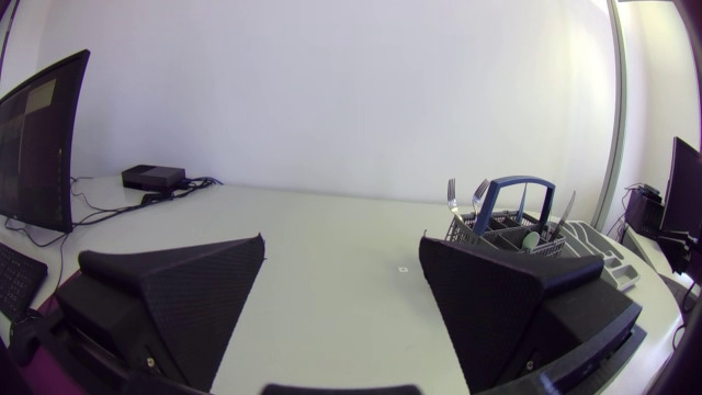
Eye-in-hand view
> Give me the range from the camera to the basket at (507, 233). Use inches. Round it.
14
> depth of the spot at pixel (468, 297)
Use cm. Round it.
6
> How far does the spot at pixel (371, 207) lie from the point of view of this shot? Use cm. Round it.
73
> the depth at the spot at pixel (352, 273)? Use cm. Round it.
43
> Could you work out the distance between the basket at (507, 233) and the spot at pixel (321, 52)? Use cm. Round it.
67
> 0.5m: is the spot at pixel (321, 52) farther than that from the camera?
Yes
